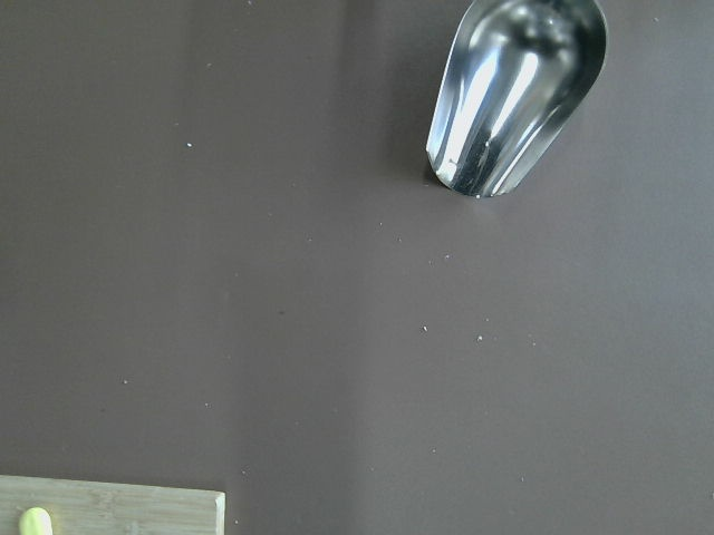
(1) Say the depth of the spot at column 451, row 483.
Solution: 374 mm
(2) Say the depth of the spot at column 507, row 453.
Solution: 371 mm
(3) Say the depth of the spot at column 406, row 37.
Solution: 390 mm
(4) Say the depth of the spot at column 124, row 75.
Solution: 408 mm
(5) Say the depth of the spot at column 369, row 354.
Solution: 383 mm
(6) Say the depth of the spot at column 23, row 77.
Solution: 414 mm
